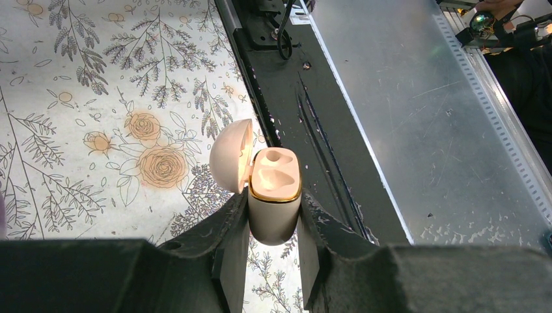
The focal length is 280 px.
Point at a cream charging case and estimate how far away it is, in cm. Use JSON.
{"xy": [271, 174], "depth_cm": 11.9}
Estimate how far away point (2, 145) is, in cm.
20.5
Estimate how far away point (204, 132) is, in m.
0.276
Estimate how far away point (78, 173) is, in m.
0.220
